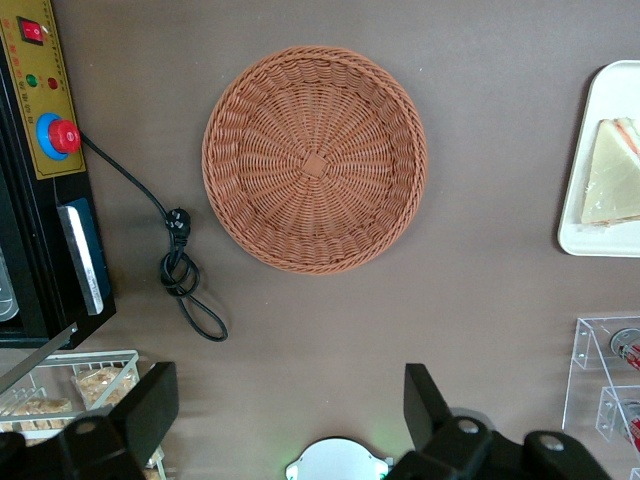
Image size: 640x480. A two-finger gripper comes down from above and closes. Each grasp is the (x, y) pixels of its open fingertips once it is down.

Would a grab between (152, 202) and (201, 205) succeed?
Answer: No

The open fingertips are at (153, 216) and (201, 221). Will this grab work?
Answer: Yes

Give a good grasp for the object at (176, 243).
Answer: [[157, 228], [200, 217]]

